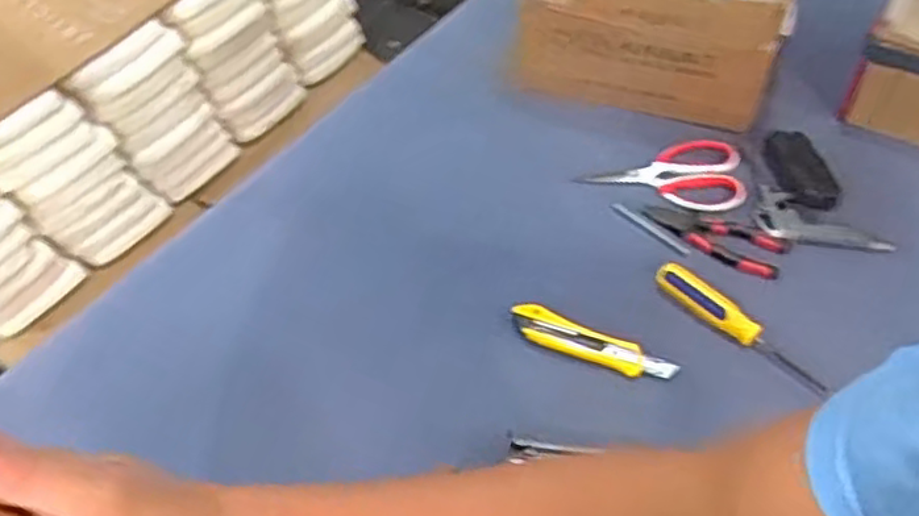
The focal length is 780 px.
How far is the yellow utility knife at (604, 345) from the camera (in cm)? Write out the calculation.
Edges: (510, 311), (673, 377)
Physical span across the view ~ 17.6 cm
Span in pixels = sqrt((673 - 510)**2 + (377 - 311)**2) = 176 px
Distance = focal length * physical span / span in pixels = 780 * 17.6 / 176 = 78.0 cm
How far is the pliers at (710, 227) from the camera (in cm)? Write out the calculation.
Edges: (645, 216), (777, 267)
Physical span across the view ~ 15.2 cm
Span in pixels = sqrt((777 - 645)**2 + (267 - 216)**2) = 142 px
Distance = focal length * physical span / span in pixels = 780 * 15.2 / 142 = 83.5 cm
